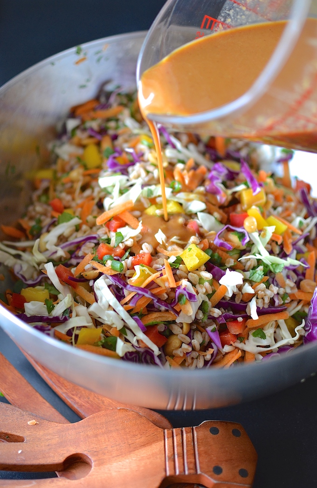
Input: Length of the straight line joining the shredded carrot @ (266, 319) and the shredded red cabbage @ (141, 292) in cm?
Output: 8.5cm
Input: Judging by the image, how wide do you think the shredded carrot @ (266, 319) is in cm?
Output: 0.6cm
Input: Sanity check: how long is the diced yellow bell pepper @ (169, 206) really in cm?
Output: 2.7cm
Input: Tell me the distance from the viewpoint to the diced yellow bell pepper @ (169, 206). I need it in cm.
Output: 48.3cm
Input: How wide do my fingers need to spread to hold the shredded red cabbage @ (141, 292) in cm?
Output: 0.4cm
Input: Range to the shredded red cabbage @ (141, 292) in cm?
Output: 43.0cm
